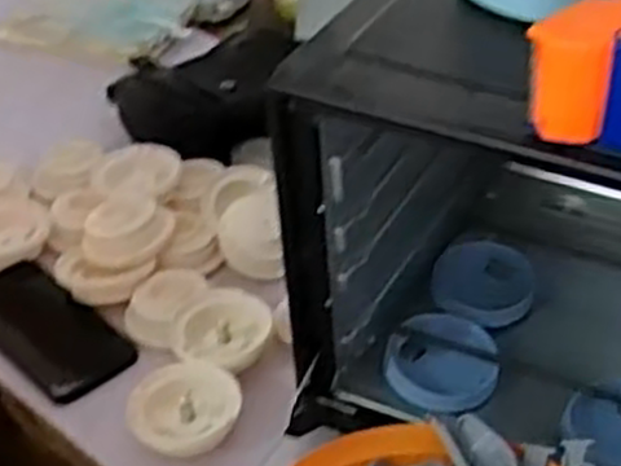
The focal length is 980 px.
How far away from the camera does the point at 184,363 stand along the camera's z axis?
2.442 feet

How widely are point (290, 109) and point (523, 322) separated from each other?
31.4cm

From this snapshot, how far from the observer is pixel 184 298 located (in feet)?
2.668

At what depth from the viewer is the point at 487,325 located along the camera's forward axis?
2.575ft

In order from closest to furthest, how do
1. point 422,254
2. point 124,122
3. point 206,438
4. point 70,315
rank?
1. point 206,438
2. point 422,254
3. point 70,315
4. point 124,122

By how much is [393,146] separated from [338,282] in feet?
0.328

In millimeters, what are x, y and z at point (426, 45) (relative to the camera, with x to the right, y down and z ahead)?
(70, -110, 594)

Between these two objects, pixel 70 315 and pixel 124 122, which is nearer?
pixel 70 315

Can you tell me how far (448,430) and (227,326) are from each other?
23.7 cm

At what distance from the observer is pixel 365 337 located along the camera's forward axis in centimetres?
73.1

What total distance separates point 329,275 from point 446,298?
182 mm

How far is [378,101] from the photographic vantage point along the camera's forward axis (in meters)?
0.540

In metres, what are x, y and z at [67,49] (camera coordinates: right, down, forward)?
(-0.272, -0.204, 1.193)

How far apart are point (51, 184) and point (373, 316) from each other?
1.221 ft

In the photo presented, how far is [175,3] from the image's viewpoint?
1.260 m

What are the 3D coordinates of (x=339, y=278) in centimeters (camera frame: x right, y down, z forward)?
(2.0, 3.1, 66.6)

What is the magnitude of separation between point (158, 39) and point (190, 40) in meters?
0.045

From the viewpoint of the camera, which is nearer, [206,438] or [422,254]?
[206,438]

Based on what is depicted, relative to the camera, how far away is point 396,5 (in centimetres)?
61.7

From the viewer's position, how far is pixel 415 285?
2.542 feet

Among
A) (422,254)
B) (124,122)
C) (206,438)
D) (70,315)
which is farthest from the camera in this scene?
(124,122)

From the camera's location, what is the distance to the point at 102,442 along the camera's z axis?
0.740 m
